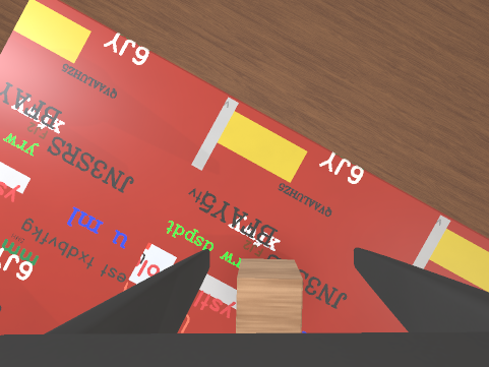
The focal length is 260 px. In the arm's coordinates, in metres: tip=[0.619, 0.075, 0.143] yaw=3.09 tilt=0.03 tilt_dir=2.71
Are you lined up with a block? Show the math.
Block: pixel (268, 297)
Where the gripper would land: (271, 224)
Offset right in the image ≈ -0.006 m
Offset up in the image ≈ -0.052 m
Image right, in the arm's axes = (cos(yaw), sin(yaw)) = (cos(3.09), sin(3.09)) = (-0.999, 0.052)
Image up, in the arm's axes = (-sin(yaw), cos(yaw)) = (-0.052, -0.999)
Move = offset right * image right + offset up * image up = -0.006 * (-0.999, 0.052) + (-0.052) * (-0.052, -0.999) = (0.009, 0.052) m
Target = tip + move = (0.619, 0.075) + (0.009, 0.052) = (0.628, 0.127) m
Distance to move = sqrt(0.009^2 + 0.052^2) = 0.053 m
Lined up (within 0.02 m)? 0.053 >= 0.02, so no
